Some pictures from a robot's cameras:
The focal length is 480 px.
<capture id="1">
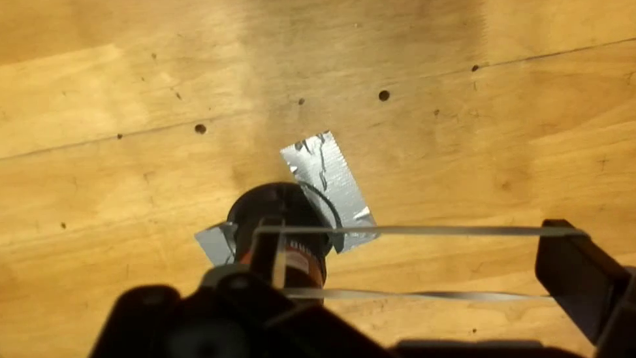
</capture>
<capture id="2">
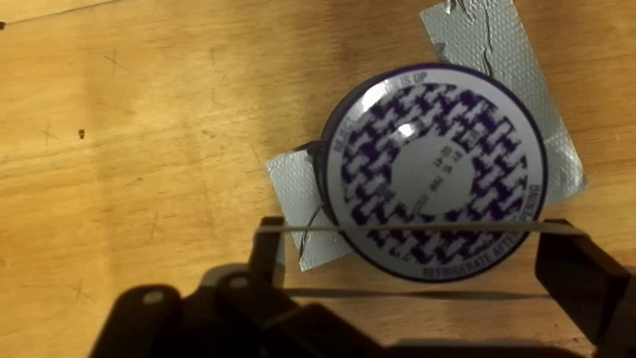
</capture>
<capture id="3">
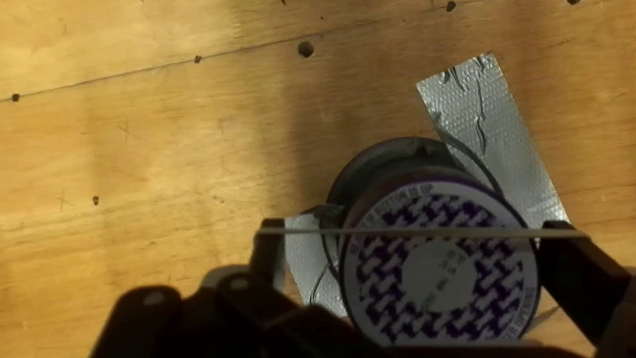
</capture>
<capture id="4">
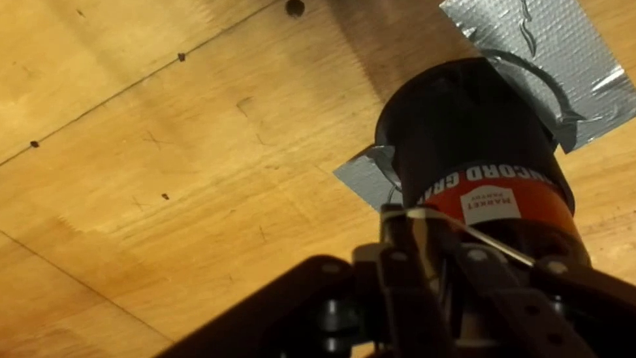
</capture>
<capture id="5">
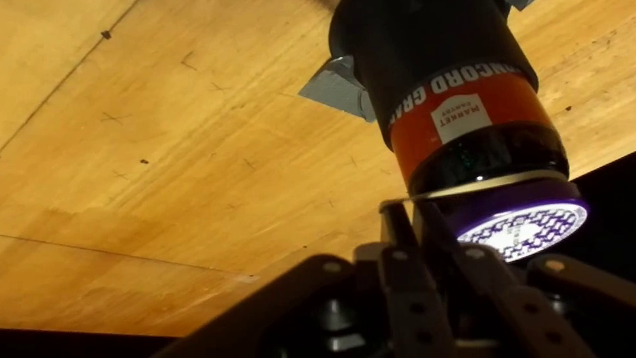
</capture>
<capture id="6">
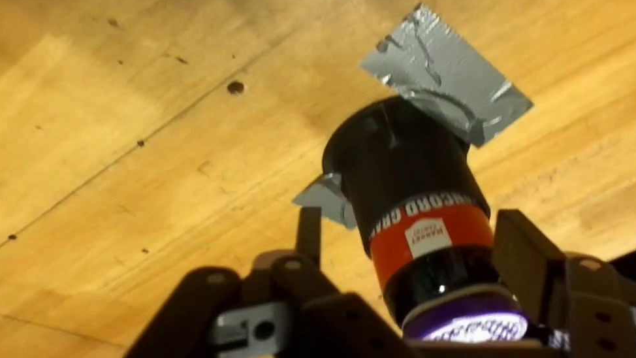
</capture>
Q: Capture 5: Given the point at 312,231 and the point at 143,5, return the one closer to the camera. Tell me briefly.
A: Should be the point at 143,5.
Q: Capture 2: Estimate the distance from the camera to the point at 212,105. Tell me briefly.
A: Maybe 28.7 centimetres.
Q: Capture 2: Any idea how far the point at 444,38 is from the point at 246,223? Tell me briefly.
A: Roughly 15.7 centimetres.
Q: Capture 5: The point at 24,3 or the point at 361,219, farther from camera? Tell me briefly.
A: Probably the point at 361,219.
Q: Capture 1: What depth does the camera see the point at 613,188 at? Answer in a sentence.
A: It's about 45.6 centimetres away.
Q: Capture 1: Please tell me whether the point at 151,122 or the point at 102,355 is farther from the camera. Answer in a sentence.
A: I think the point at 151,122.
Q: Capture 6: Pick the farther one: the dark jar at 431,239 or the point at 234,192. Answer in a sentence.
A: I think the point at 234,192.
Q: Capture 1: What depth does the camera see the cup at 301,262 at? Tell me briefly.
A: 37.0 centimetres from the camera.
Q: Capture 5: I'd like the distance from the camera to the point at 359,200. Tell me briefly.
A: About 45.2 centimetres from the camera.
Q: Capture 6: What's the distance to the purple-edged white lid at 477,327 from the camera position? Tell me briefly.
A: 23.2 centimetres.
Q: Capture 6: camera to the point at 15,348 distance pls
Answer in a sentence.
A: The point at 15,348 sits about 44.5 centimetres away.
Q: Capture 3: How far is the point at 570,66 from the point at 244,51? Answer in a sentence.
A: They're about 19.4 centimetres apart.
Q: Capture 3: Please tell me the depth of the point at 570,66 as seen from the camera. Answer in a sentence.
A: I'd estimate 27.5 centimetres.
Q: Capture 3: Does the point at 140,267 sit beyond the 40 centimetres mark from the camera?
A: No
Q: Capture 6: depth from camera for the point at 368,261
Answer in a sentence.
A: It's about 44.4 centimetres away.
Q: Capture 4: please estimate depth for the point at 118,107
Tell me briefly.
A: About 28.4 centimetres.
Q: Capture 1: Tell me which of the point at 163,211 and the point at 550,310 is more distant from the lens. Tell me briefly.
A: The point at 550,310, by depth.
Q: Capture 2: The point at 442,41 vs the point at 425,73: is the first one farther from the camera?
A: Yes
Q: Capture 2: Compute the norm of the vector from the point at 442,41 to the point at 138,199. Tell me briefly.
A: About 20.4 centimetres, straight-line.
